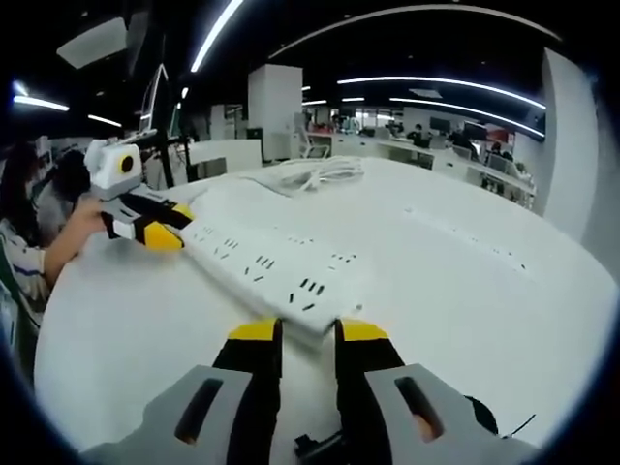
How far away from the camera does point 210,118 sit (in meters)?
4.24

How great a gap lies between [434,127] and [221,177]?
550.7cm

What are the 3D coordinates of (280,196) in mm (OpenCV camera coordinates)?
(-53, -70, 393)

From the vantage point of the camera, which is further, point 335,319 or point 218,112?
point 218,112

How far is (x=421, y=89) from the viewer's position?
3.70m

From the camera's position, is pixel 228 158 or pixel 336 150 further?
pixel 336 150

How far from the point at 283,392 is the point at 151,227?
221 mm

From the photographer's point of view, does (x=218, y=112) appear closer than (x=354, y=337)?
No

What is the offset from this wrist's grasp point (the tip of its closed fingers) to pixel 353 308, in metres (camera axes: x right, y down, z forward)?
(0.021, -0.002, 0.007)

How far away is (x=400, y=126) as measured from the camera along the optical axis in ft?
14.43

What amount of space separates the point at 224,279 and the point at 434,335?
0.19 meters

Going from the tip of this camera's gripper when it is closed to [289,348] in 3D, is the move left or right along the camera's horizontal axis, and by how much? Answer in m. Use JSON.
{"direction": "left", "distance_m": 0.024}

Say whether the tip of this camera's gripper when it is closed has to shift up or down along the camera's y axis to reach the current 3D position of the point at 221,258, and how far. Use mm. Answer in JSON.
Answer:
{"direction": "up", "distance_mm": 30}

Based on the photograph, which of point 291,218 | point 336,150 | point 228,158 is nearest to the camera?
point 291,218

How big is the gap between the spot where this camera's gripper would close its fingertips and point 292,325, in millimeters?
25

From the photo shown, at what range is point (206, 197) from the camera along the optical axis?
1.319ft

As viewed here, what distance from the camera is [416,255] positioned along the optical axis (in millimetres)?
222

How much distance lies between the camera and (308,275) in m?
0.16

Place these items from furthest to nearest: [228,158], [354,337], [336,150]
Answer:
[336,150] > [228,158] > [354,337]

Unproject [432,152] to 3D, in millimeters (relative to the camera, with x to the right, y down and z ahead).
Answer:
(1511, -960, 2013)

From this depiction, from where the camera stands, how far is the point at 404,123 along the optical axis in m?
4.49

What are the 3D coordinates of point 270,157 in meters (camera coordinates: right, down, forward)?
(-0.826, -1.675, 4.352)

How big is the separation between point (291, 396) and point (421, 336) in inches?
4.15

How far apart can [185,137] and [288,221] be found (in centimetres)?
154.6

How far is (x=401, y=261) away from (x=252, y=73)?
5577mm

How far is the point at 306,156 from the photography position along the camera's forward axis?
3.14 metres

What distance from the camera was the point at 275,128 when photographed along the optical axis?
164.10 inches
